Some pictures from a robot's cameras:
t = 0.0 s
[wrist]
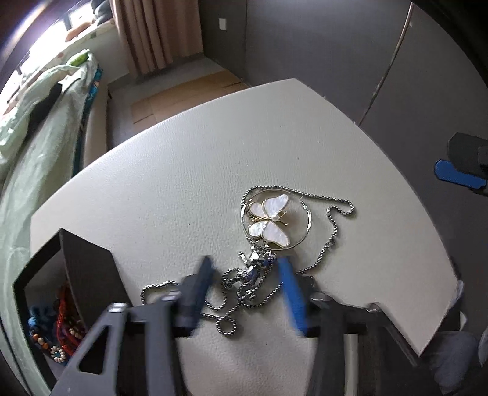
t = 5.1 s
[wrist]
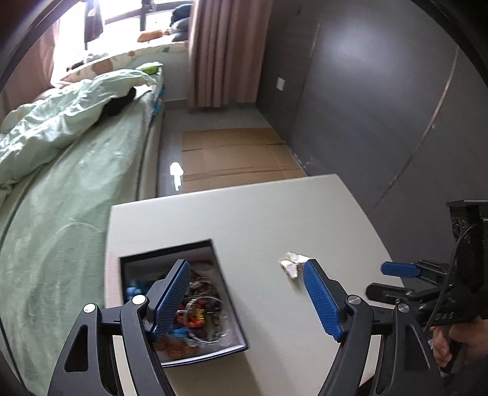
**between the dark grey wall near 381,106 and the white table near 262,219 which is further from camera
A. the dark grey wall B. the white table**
A.

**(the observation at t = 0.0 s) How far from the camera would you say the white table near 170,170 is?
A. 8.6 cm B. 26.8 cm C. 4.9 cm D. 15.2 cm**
D.

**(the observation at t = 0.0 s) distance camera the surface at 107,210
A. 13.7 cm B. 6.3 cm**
A.

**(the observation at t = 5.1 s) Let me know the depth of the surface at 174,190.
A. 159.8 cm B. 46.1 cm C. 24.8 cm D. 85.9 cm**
D.

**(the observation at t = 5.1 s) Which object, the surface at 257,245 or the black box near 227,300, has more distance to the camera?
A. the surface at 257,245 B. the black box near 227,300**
A.

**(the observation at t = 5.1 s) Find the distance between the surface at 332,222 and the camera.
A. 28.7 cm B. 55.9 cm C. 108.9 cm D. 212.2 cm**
A.

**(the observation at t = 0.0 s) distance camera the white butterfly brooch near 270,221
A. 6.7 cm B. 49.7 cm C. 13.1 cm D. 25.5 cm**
C.

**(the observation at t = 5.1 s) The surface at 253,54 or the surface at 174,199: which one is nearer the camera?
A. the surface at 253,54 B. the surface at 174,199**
B.

